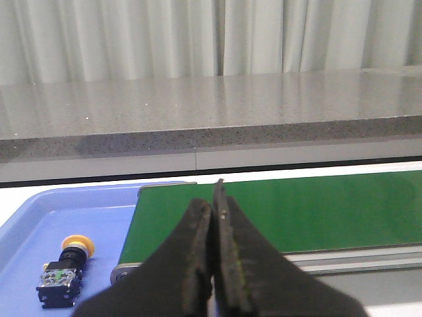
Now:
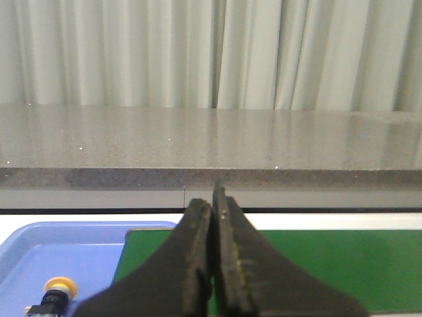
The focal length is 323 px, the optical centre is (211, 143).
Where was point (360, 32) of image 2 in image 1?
out of view
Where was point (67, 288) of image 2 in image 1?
[84, 245]
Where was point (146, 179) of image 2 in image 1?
[155, 142]
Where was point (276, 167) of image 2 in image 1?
[288, 122]
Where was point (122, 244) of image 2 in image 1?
[134, 206]
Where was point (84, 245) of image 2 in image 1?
[98, 208]
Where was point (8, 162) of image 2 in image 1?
[15, 134]
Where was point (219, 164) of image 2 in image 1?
[229, 123]
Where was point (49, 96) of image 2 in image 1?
[52, 75]
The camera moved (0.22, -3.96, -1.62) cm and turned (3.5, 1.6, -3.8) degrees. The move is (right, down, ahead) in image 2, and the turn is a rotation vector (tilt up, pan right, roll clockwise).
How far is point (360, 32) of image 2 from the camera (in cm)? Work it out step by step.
Match in image 1: out of view, so can't triangulate
Depth ≈ 114.6 cm
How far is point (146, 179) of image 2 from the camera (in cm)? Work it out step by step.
Match in image 1: (155, 142)
Lens distortion: small
Without the rotation = (155, 142) rotated by (-3.5, -1.6, 3.8) degrees = (145, 158)
Parallax in y = 158 − 179 = -21 px
Pixels from centre = 158 − 143 = 15 px
Depth = (focal length × move down − pixels from centre × move ahead) / parallax = (323 × (-3.96) − 15 × (-1.62)) / (-21) = (-1279.08 − (-24.3)) / (-21) = -1254.78 / (-21) = 59.8 cm
